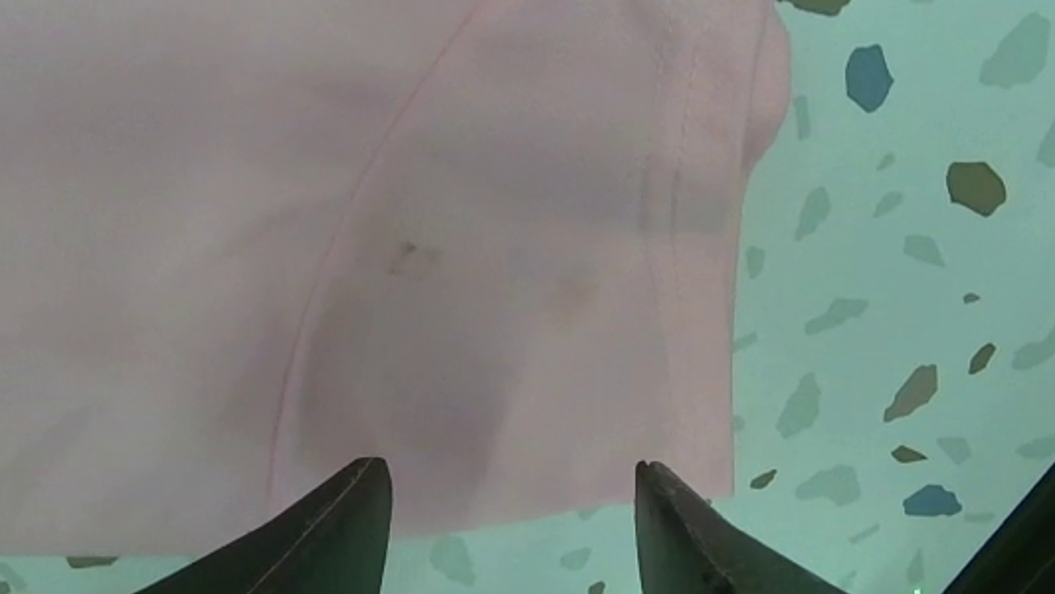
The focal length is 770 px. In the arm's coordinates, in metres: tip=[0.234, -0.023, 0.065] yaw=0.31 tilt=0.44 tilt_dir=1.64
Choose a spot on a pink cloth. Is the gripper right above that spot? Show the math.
Pink cloth: at (313, 167)
Going straight down, the gripper lands at: (493, 349)
Error right in the picture: about -0.040 m
Error up in the picture: about 0.048 m
Picture right, in the arm's axes = (cos(yaw), sin(yaw)) = (cos(0.31), sin(0.31)) = (0.952, 0.305)
Picture up, in the arm's axes = (-sin(yaw), cos(yaw)) = (-0.305, 0.952)
Move = error right * picture right + error up * picture up = -0.040 * (0.952, 0.305) + 0.048 * (-0.305, 0.952) = (-0.053, 0.033) m
Target = tip + move = (0.234, -0.023) + (-0.053, 0.033) = (0.181, 0.010) m
Length of the move = sqrt((-0.053)^2 + 0.033^2) = 0.062 m
Lined up (within 0.02 m)? 0.062 >= 0.02, so no
